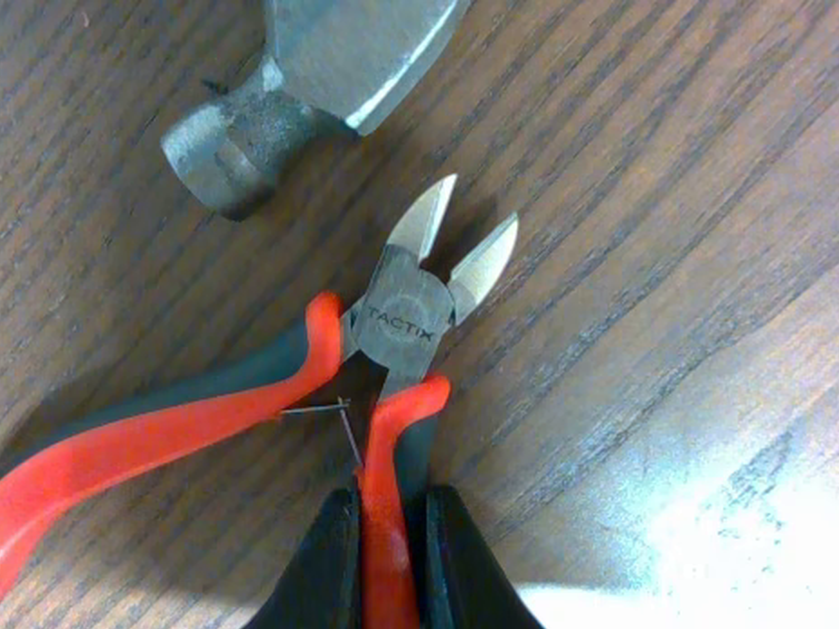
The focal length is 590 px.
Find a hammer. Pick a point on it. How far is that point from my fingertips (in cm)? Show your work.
Where the fingertips would meet: pixel (384, 538), depth ≈ 9.5 cm
Hammer: pixel (351, 51), depth ≈ 7.5 cm
Ahead = object depth − fingertip depth = 7.5 − 9.5 = -2.0 cm
Right of the fingertips ≈ -0.4 cm
Down from the fingertips ≈ -7.0 cm
Straight-line distance = √(ahead² + right² + down²) = √((-2.0)² + (-0.4)² + (-7.0)²) = 7.3 cm
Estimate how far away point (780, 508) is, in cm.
9.2
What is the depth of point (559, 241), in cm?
9.0
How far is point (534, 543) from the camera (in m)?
0.097
